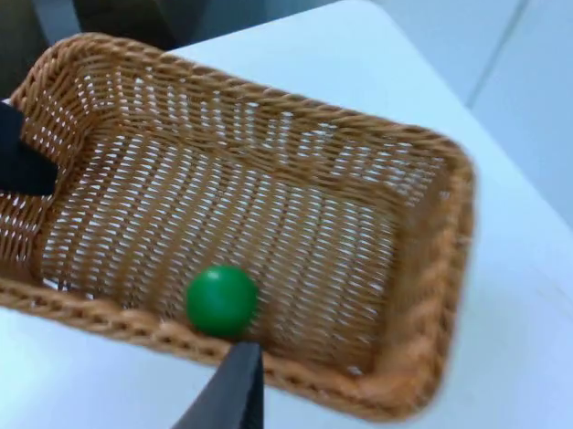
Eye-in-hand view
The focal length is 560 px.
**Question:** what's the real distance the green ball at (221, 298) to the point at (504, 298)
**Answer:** 27.0 centimetres

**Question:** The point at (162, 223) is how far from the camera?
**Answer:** The camera is 44.4 centimetres from the point at (162, 223).

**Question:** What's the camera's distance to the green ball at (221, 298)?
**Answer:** I'd say 39.2 centimetres.

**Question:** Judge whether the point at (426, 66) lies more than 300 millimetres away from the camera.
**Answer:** Yes.

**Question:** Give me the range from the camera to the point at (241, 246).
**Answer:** 44.3 centimetres.

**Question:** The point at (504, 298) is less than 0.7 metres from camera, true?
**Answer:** Yes.

